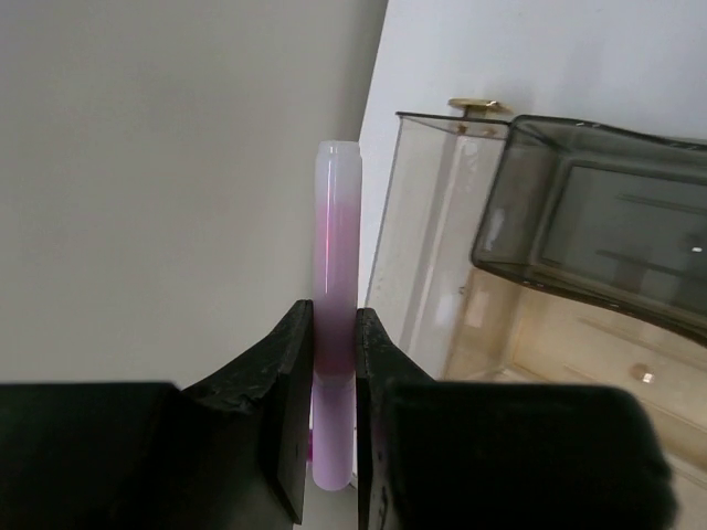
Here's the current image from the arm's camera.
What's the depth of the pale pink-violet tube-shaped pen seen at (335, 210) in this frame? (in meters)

0.126

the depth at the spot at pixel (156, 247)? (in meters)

0.324

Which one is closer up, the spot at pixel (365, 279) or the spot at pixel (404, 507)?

spot at pixel (404, 507)

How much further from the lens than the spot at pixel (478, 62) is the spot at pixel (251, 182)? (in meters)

0.056

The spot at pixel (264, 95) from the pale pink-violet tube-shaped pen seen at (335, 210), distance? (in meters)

0.254

